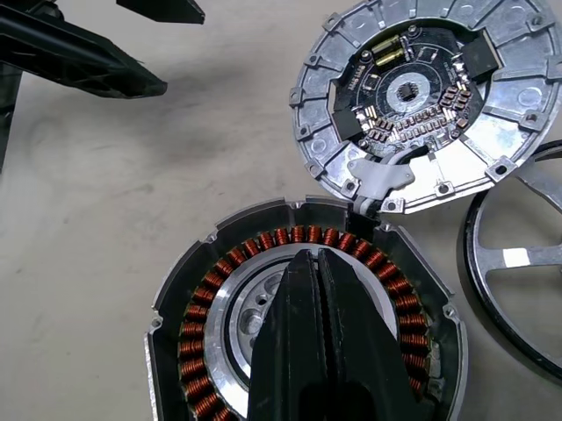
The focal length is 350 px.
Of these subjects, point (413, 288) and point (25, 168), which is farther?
point (25, 168)

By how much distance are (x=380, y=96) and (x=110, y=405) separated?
0.149 meters

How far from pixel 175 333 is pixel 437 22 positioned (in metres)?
0.137

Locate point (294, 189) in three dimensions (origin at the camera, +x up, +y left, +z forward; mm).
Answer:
(10, -8, 171)

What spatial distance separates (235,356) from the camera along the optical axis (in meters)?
0.104

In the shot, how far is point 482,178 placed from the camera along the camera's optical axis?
10.3 cm

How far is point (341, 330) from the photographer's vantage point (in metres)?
0.067

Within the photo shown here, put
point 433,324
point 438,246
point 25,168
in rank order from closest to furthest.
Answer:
point 433,324
point 438,246
point 25,168

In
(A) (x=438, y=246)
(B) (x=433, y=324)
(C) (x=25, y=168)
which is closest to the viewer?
(B) (x=433, y=324)

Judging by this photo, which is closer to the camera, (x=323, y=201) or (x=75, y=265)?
(x=323, y=201)

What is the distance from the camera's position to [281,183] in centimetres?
17.7

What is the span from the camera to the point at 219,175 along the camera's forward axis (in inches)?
7.45

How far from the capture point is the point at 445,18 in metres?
0.116

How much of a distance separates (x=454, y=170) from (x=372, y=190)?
0.025m

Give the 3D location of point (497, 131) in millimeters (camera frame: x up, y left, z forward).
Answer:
(23, -66, 103)

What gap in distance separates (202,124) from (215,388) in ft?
0.527

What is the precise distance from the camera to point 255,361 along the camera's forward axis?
66 mm

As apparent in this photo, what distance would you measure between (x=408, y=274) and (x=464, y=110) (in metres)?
0.056

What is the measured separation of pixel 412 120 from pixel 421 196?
2.9 centimetres

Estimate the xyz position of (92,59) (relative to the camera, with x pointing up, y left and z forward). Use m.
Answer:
(0.067, 0.082, 0.153)

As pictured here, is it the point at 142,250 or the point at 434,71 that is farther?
the point at 142,250

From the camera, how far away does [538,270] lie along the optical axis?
0.128 metres

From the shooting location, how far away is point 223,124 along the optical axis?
8.43 inches
